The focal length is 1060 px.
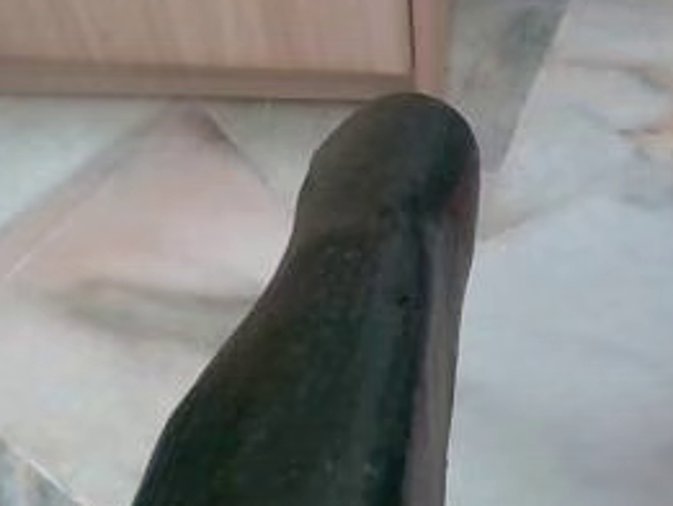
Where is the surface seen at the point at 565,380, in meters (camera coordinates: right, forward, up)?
(0.163, 0.751, -0.092)

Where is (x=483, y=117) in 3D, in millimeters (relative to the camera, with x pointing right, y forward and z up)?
(130, 929, 119)

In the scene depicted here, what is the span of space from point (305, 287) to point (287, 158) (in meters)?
0.844

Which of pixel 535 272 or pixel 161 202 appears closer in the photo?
pixel 535 272

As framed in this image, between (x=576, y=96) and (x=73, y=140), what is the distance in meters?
0.438

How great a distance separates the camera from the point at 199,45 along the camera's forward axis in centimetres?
84.1

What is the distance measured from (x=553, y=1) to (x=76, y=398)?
22.56 inches

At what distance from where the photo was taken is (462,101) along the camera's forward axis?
94.3cm

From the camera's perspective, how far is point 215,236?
86.5 centimetres

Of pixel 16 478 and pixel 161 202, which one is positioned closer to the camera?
pixel 16 478

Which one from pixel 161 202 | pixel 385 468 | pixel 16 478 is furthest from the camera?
pixel 161 202

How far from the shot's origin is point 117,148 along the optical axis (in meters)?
0.933

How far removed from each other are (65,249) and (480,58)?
39.7cm

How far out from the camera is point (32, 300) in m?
0.843

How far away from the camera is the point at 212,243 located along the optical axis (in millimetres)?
861

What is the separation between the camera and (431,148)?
0.306ft

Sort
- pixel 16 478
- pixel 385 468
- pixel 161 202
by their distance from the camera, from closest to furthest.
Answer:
1. pixel 385 468
2. pixel 16 478
3. pixel 161 202

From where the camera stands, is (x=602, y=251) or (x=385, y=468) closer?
(x=385, y=468)

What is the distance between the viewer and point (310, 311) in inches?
2.70

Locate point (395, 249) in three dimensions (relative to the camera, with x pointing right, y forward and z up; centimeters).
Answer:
(0.4, 7.5, 0.0)

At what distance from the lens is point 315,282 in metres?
0.072

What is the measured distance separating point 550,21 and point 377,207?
970mm

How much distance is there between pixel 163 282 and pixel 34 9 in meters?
0.229
